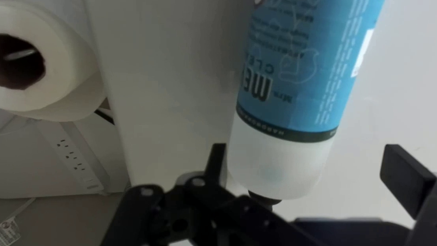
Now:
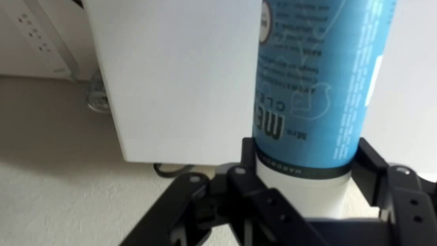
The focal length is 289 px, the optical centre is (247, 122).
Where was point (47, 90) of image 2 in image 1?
[79, 208]
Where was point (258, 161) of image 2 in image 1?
moved
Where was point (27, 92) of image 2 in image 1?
[61, 212]
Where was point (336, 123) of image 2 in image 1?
moved
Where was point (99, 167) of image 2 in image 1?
out of view
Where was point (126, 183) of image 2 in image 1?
out of view
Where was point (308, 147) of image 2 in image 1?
moved
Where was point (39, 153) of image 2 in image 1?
out of view
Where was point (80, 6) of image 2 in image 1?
[113, 124]
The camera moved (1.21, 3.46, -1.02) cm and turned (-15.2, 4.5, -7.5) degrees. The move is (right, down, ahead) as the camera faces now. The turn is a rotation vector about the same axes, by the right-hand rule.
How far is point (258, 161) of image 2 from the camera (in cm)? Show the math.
Same point in image 1: it moved, so can't triangulate
Estimated depth ≈ 15.3 cm
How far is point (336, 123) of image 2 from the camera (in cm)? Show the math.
Same point in image 1: it moved, so can't triangulate
Estimated depth ≈ 13.0 cm
